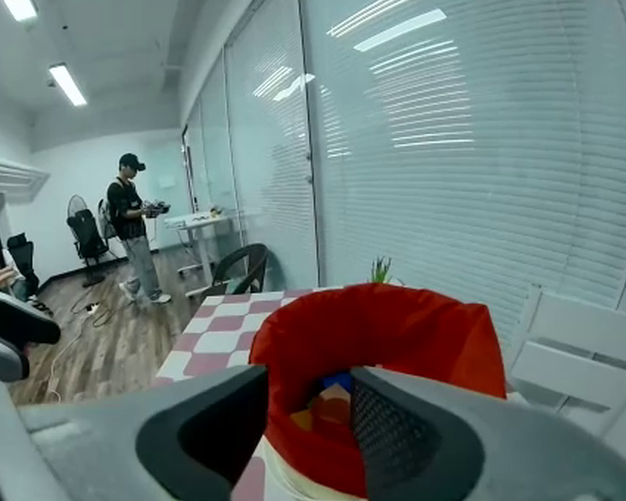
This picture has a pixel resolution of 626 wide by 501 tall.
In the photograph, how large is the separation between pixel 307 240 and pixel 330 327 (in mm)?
911

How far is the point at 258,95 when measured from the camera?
3.924 feet

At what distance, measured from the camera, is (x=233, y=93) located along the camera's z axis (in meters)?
1.47

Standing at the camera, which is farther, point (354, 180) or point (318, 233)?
point (318, 233)

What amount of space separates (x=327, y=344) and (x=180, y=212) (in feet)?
13.48

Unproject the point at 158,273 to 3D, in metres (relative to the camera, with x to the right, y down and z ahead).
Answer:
(-2.125, 0.302, 2.682)

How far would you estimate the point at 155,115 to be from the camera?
9.645ft

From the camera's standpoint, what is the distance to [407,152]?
0.62m

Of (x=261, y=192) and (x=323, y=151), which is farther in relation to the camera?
(x=261, y=192)

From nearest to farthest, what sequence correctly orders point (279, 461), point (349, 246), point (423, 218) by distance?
1. point (279, 461)
2. point (423, 218)
3. point (349, 246)

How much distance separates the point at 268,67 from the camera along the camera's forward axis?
104.8cm

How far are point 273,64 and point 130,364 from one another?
6.803 ft

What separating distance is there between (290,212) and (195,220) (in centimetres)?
142.3

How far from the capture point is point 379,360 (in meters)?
0.23

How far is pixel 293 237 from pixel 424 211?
746 mm

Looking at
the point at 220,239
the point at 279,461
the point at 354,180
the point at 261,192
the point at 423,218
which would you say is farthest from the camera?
the point at 220,239

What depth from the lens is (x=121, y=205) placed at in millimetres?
1630

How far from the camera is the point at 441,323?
7.04 inches

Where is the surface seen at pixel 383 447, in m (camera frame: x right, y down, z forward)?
(0.030, 0.083, 0.073)

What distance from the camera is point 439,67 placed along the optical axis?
460mm

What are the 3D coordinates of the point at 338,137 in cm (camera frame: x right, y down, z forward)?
(9.9, -44.8, 83.0)

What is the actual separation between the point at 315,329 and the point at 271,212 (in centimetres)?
121.8

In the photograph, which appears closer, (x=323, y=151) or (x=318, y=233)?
(x=323, y=151)
